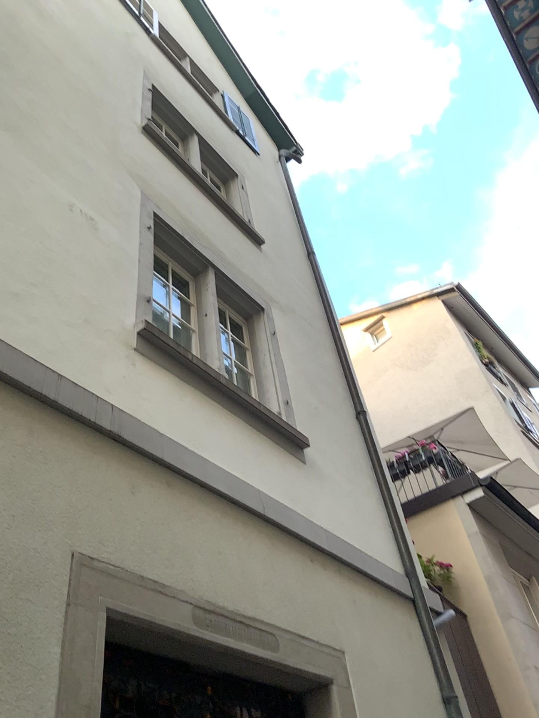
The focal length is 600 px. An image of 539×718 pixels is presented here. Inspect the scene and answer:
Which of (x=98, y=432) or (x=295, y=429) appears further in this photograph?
(x=295, y=429)

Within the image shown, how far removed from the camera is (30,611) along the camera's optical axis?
7.00ft

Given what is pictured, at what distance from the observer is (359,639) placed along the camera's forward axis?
152 inches

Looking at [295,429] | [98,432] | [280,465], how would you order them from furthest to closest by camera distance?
[295,429] > [280,465] > [98,432]

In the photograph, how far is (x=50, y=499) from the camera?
8.07ft

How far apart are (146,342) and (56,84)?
7.78 feet

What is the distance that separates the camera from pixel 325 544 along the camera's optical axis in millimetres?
4066

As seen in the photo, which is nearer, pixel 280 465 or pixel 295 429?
pixel 280 465

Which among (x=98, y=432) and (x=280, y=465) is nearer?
(x=98, y=432)

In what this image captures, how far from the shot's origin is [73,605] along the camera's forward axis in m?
2.28

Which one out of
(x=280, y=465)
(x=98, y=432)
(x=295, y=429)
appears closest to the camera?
(x=98, y=432)

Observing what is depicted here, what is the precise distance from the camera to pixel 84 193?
13.4ft

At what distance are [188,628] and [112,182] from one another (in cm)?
322

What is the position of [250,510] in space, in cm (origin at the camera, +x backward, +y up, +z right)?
(-360, -92, -12)

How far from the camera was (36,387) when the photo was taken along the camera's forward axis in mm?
2668

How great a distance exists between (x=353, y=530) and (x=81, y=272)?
301cm

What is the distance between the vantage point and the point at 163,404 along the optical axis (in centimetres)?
353

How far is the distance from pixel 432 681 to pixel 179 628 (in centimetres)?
264

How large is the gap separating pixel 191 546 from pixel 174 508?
8.4 inches

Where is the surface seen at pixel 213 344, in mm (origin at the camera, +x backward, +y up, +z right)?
(-4891, 101, -465)

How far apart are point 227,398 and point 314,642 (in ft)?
5.37

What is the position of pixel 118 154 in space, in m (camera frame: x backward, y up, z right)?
(-4.86, 1.64, -1.23)

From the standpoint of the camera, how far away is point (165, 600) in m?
2.70
